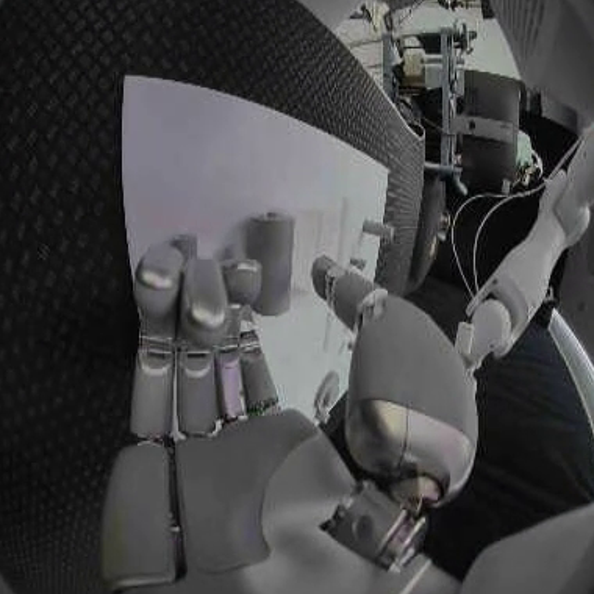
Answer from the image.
At what distance from the camera does the surface at <172, 222> appear? Tell me briefly. Answer: The depth of the surface at <172, 222> is 0.110 meters.
What is the distance between the camera and the surface at <346, 128>? Use a full sentence. Answer: By my estimate, the surface at <346, 128> is 0.218 meters from the camera.
What's the camera's distance to the surface at <260, 163>? Use a full sentence. Answer: Along the camera's viewing axis, the surface at <260, 163> is 0.145 meters out.
Check whether the surface at <230, 178> lies at a greater depth than the surface at <400, 171>. Answer: No.
The surface at <105, 343> and the surface at <408, 143>: which one is nearer to the camera? Use a full sentence. Answer: The nearer to the camera, of the surface at <105, 343> and the surface at <408, 143>, is the surface at <105, 343>.
